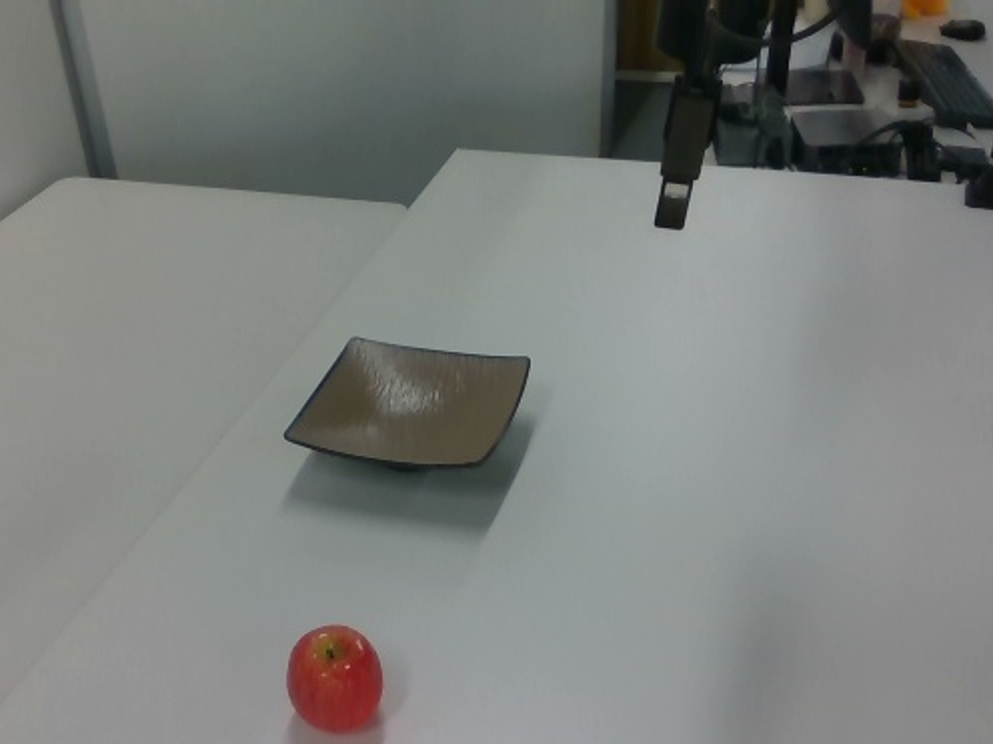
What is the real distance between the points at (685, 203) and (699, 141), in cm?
5.7
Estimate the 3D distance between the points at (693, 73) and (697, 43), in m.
0.020
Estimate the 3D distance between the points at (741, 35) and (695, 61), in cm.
3.4
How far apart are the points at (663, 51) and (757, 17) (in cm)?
6.5
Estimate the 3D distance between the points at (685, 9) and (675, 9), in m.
0.009
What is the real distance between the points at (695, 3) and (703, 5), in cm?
0.6
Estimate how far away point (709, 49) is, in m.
0.834
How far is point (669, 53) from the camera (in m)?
0.850
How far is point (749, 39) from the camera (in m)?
0.836
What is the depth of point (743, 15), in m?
0.823
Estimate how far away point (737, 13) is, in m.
0.821
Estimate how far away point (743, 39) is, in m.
0.833
